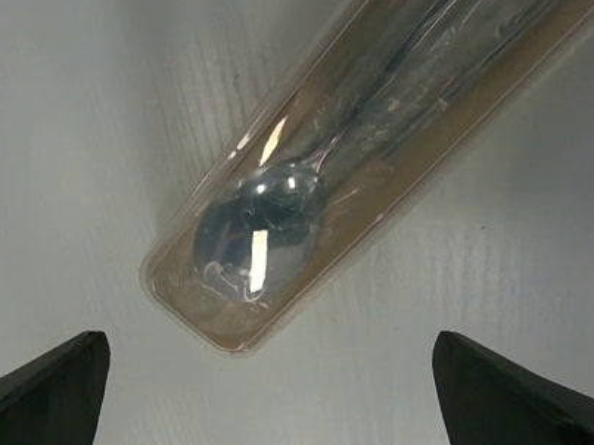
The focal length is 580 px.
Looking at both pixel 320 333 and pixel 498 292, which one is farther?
pixel 320 333

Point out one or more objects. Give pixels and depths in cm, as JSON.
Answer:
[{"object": "pale cutlery case", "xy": [388, 103], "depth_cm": 17.1}]

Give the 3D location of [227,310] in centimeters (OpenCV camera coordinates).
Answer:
(-2.3, 3.0, 19.3)

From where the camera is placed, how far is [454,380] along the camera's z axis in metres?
0.132

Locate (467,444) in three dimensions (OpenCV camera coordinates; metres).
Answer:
(0.037, 0.048, 0.123)

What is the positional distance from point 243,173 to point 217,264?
0.101 feet

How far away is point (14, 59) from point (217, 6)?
7.8cm

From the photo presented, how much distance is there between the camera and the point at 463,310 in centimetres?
20.2

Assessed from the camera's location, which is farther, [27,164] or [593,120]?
[27,164]

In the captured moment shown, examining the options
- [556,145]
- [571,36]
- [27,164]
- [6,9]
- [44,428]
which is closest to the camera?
[44,428]

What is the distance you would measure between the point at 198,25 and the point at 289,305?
3.68 inches

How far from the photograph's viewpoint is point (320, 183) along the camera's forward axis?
0.181 m

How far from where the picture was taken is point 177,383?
0.244 metres

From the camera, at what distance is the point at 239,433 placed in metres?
0.247

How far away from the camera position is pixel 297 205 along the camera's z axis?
0.182 meters

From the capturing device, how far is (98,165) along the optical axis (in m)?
0.212

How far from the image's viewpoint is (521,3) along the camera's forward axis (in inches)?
6.12

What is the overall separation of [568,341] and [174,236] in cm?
13.8
